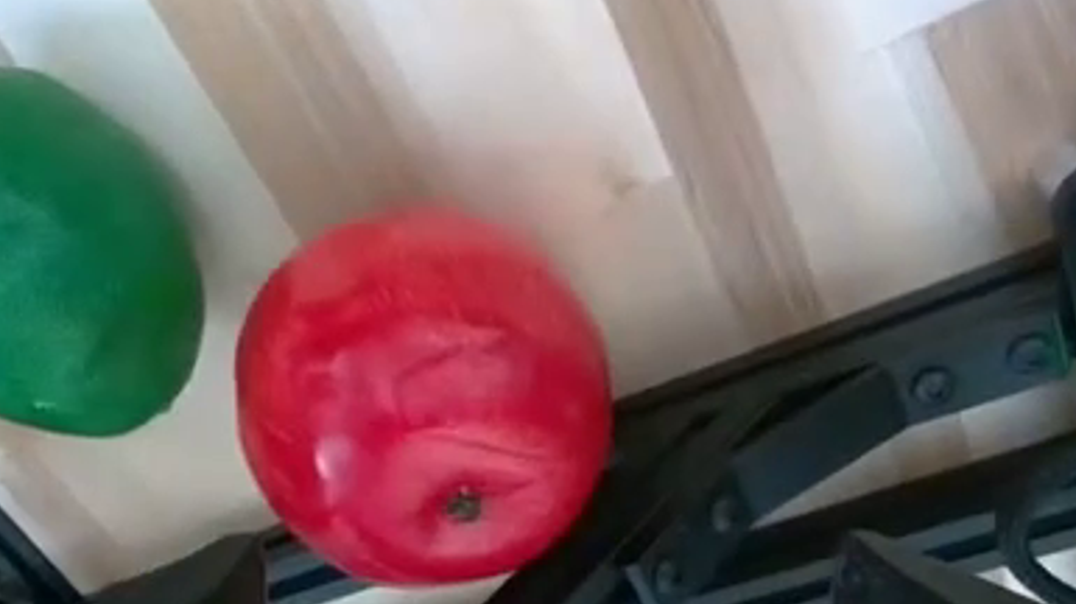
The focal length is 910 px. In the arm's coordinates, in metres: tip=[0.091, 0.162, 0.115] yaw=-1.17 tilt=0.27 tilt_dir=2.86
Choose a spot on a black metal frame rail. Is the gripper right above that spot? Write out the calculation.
Black metal frame rail: at (686, 515)
Spot straight below the gripper: (604, 214)
Gap right in the image ≈ 0.024 m
Gap up in the image ≈ -0.048 m
Image right, in the arm's axes = (cos(yaw), sin(yaw)) = (cos(-1.17), sin(-1.17)) = (0.390, -0.921)
Image up, in the arm's axes = (-sin(yaw), cos(yaw)) = (0.921, 0.390)
Move = gap right · image right + gap up · image up = 0.024 · (0.390, -0.921) + (-0.048) · (0.921, 0.390) = (-0.035, -0.041) m
Target = tip + move = (0.091, 0.162) + (-0.035, -0.041) = (0.056, 0.121) m
Distance to move = √((-0.035)² + (-0.041)²) = 0.054 m
Lined up (within 0.02 m)? 0.054 ≥ 0.02, so no
